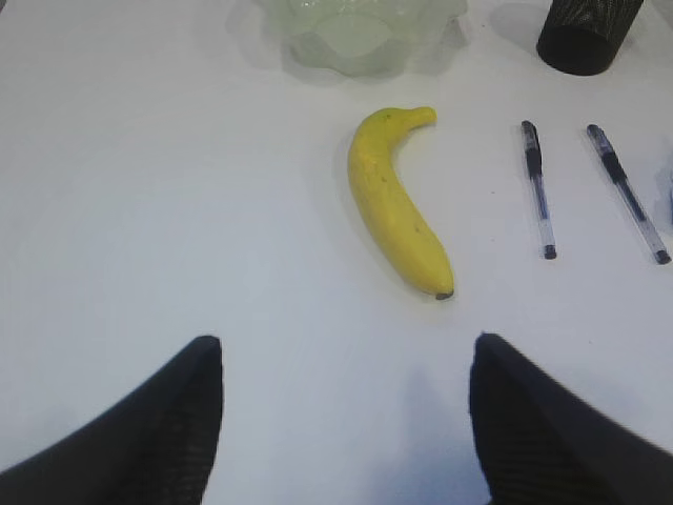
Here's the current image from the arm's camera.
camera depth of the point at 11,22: 570 millimetres
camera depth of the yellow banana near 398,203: 383 millimetres
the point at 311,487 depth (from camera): 305 millimetres
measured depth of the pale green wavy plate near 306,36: 522 millimetres
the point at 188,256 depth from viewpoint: 399 millimetres
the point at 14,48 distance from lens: 542 millimetres
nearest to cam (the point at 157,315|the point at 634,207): The point at 157,315
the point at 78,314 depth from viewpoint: 367 millimetres
